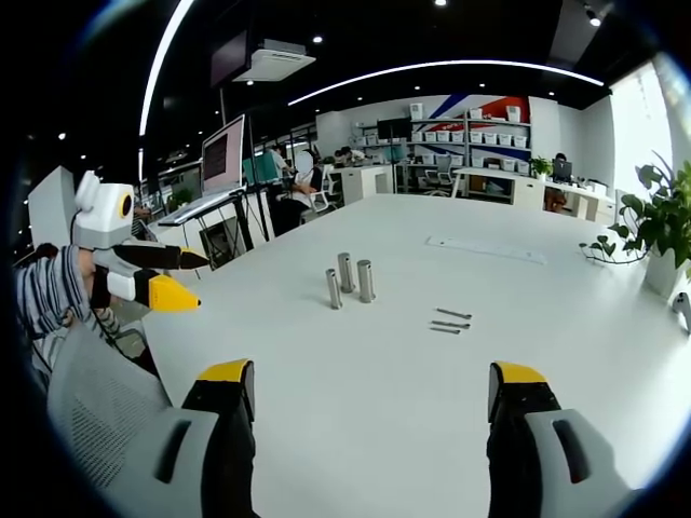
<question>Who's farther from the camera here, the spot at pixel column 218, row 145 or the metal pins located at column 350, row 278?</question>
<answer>the spot at pixel column 218, row 145</answer>
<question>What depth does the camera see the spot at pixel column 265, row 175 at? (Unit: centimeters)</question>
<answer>167.7 centimeters</answer>
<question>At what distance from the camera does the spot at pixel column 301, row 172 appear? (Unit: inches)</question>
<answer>102.7 inches</answer>
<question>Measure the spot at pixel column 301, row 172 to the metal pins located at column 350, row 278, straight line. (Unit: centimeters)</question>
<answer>261.4 centimeters</answer>
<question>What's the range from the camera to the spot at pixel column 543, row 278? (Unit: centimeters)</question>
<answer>33.9 centimeters</answer>
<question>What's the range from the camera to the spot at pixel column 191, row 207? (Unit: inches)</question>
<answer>21.2 inches</answer>
